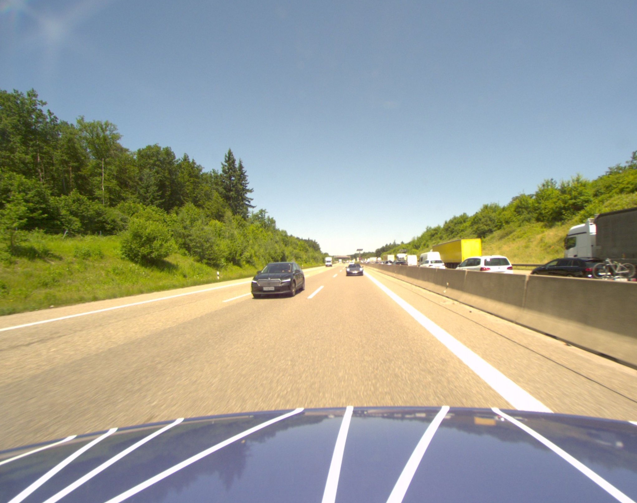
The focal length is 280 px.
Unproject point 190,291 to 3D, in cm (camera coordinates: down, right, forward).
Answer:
(267, -815, 1938)

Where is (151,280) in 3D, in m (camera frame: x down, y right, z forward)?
(2.43, -13.33, 24.70)

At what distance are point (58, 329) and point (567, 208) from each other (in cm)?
5852

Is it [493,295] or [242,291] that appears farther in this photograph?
[242,291]

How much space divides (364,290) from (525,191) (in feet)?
204

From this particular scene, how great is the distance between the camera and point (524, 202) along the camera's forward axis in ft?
188

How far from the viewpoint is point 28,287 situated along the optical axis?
16.4 metres

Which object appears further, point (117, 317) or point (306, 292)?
point (306, 292)

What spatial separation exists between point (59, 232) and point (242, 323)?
2988 centimetres

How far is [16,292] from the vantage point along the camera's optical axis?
15395mm

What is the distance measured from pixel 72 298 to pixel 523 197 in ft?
236

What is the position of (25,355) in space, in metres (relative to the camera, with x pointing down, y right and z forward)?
(2.11, -5.79, 6.31)

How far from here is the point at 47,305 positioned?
12942 millimetres

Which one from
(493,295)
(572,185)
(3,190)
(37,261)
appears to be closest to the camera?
(493,295)

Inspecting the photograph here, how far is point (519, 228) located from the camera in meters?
53.1

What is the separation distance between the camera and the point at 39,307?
12.7 m

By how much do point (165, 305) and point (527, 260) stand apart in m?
43.2

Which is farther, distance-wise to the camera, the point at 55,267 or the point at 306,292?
the point at 55,267

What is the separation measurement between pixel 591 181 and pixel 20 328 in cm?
6534

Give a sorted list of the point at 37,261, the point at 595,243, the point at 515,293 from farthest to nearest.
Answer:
the point at 37,261 > the point at 595,243 > the point at 515,293

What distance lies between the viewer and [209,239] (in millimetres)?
36964

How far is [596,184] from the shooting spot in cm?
4114

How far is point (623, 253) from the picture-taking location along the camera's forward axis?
13.4 metres
